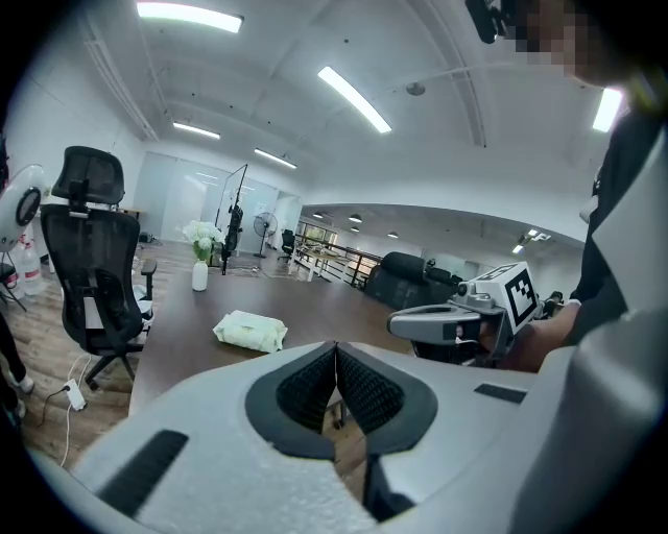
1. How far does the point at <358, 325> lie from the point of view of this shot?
0.67 m or so.
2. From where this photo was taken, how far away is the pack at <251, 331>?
I'd estimate 0.36 m.
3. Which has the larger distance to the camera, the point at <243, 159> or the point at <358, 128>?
Probably the point at <243, 159>.
